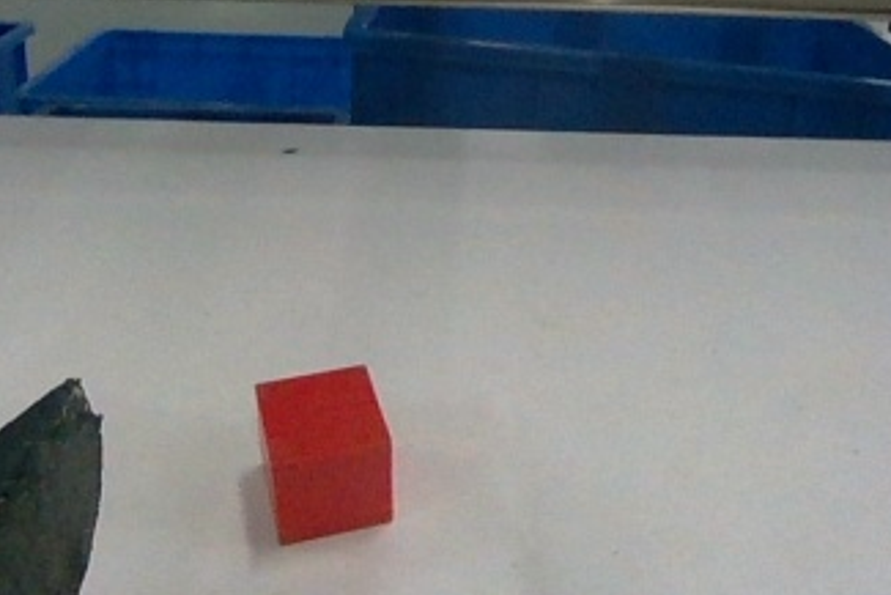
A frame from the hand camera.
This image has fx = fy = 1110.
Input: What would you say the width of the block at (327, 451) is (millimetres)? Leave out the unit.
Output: 35
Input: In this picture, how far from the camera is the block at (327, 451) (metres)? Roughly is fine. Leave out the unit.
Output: 0.32
